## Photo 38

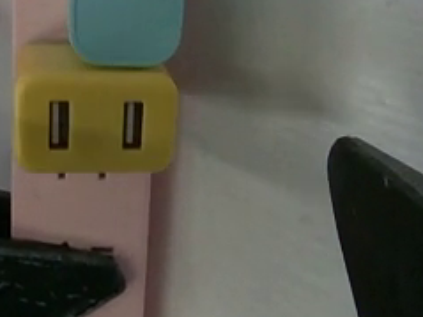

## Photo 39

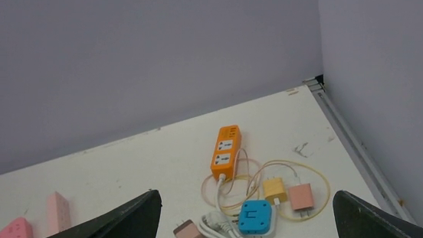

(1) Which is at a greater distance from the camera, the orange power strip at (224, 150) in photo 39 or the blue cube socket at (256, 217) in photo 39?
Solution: The orange power strip.
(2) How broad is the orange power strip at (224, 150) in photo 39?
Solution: About 5.5 centimetres.
